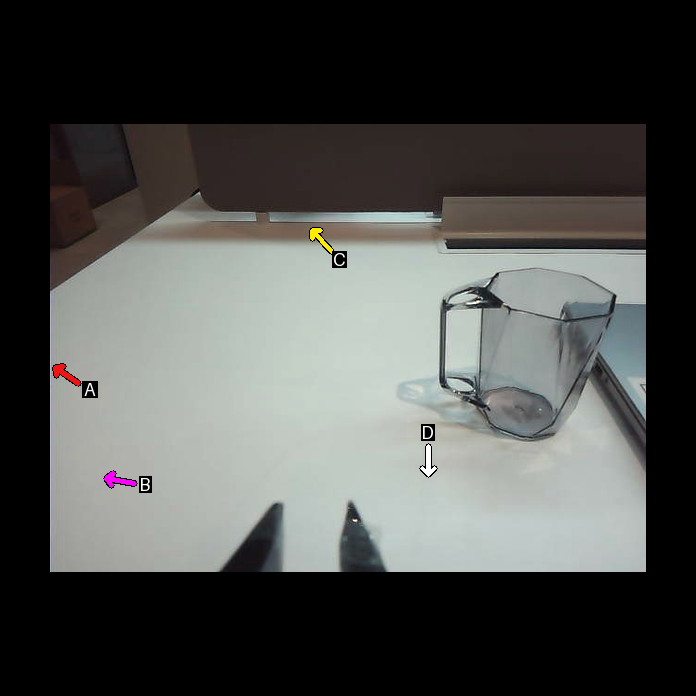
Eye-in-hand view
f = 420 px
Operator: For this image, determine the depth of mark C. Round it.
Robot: 73 centimetres or so.
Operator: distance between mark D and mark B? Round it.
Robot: Best guess: 21 centimetres.
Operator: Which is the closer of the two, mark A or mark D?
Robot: Looks like mark D.
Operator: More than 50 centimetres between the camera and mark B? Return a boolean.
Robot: False
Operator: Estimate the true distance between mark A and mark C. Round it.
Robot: Roughly 45 centimetres in a straight line.
